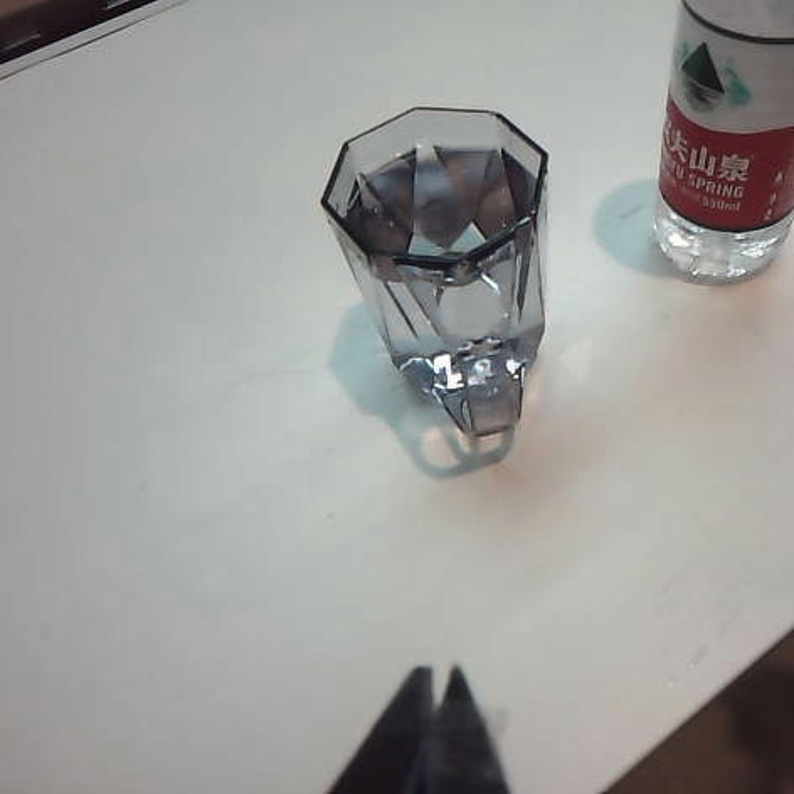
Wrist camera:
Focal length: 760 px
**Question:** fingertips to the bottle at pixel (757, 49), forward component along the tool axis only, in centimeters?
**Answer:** Around 22.6 cm to go.

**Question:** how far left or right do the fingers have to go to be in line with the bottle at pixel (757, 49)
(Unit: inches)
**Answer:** Estimate: 3.6 in to the right.

